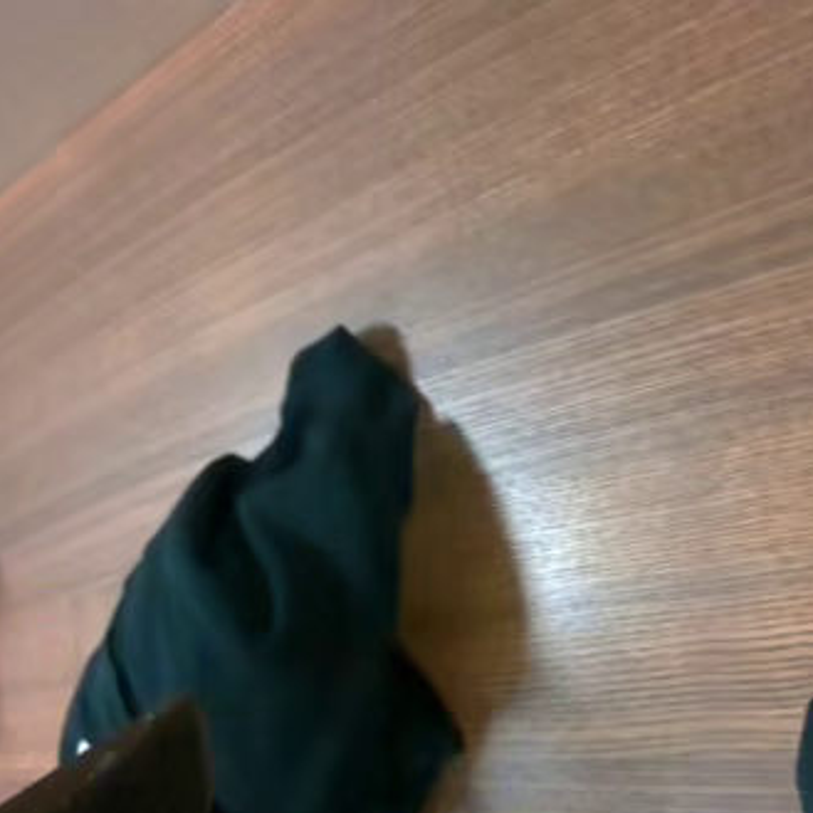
In this image, the shirt at (275, 616) sits on the gripper's left.
The forward offset of the shirt at (275, 616) from the gripper's fingertips along the gripper's pointing direction is one hundred fifty-five millimetres.
